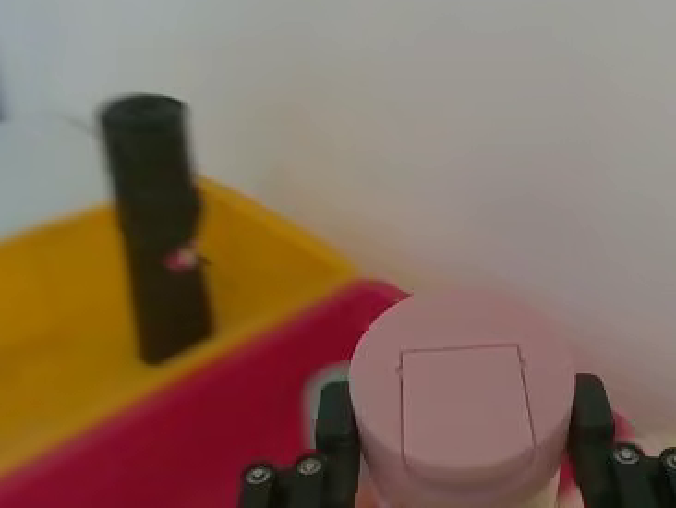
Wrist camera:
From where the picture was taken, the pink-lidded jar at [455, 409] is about 15.2 cm away.
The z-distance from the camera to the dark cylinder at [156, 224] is 40.7 cm.
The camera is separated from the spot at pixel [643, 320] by 37.4 cm.
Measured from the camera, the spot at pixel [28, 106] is 86.8 cm away.
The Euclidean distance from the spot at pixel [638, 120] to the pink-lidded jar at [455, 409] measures 23.8 cm.
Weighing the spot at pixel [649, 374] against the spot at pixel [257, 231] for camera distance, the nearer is the spot at pixel [649, 374].
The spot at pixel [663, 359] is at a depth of 37.3 cm.
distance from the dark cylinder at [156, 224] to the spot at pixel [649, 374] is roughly 28.0 cm
